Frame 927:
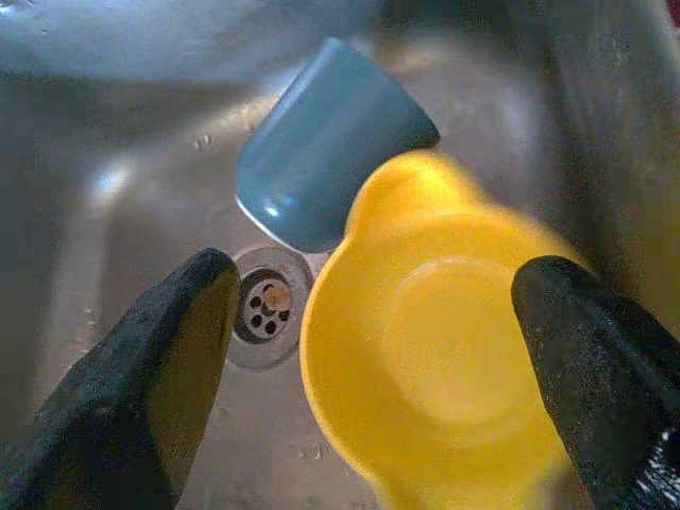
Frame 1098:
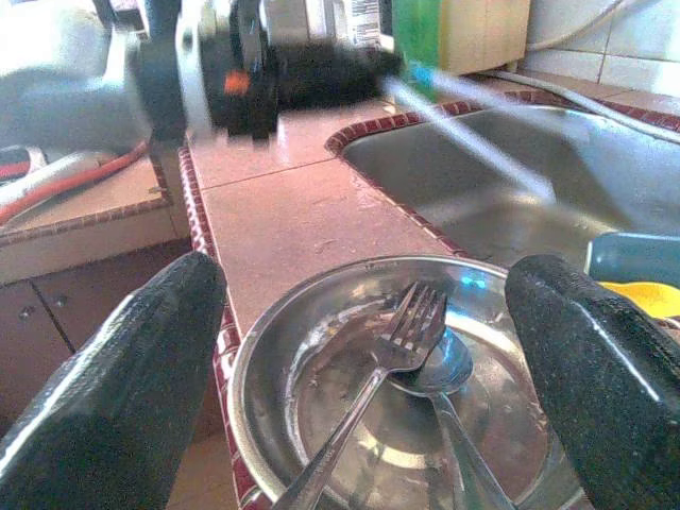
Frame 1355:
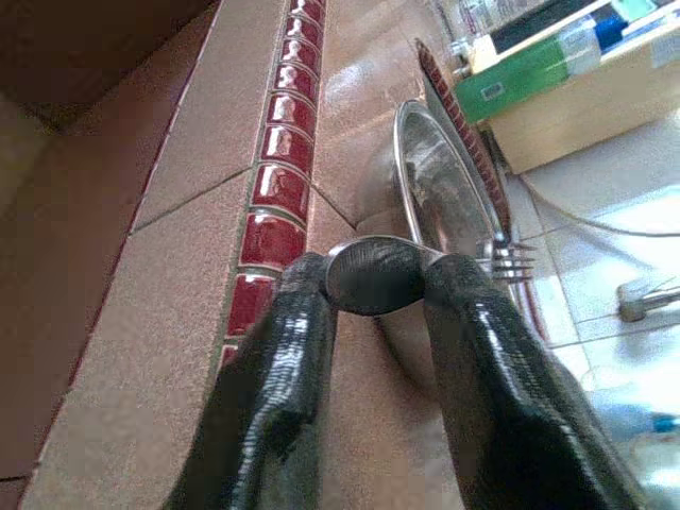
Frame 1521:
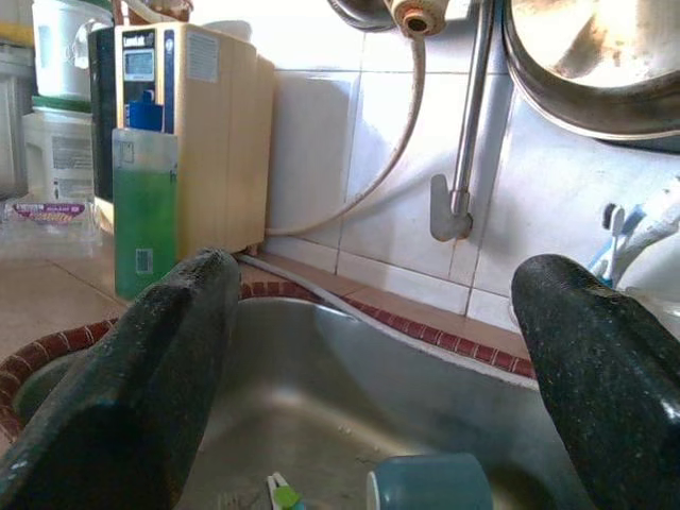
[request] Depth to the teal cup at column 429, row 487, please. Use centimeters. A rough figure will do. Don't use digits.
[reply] thirty-seven centimetres
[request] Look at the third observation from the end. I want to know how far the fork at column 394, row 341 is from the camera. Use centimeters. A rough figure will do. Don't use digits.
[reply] twenty-one centimetres
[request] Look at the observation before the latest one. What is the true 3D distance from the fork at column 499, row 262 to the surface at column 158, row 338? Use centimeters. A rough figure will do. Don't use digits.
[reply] twenty-one centimetres
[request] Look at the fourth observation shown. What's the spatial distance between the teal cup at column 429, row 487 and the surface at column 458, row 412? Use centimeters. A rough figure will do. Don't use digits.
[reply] ten centimetres
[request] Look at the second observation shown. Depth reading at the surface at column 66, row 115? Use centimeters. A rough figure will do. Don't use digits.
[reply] twenty-one centimetres
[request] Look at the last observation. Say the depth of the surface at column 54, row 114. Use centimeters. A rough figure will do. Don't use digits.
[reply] sixty-six centimetres
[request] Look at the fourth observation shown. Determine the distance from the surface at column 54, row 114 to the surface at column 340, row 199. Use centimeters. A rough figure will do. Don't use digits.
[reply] forty-seven centimetres
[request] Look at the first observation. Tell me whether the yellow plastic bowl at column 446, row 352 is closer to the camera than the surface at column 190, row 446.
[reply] no
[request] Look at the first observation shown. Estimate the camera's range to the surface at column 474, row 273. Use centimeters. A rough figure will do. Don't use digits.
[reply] sixteen centimetres
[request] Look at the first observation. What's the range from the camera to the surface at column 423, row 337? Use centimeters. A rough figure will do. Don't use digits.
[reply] seventeen centimetres
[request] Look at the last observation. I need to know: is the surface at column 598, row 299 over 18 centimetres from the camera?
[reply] no
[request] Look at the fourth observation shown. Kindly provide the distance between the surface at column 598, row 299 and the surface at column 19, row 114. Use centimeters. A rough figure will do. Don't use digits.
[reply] one hundred one centimetres
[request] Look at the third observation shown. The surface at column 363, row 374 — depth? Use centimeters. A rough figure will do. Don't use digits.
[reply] fourteen centimetres
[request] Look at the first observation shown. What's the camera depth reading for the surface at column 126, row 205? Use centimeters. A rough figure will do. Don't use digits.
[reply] thirty-six centimetres
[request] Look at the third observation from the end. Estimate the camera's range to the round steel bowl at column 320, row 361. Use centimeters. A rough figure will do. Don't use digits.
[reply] twenty-two centimetres
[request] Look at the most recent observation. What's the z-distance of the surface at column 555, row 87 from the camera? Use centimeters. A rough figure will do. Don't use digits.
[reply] thirty-nine centimetres
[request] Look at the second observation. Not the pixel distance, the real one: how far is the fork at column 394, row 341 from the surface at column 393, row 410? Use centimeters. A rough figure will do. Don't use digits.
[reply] three centimetres
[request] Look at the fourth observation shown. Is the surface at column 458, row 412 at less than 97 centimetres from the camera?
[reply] yes
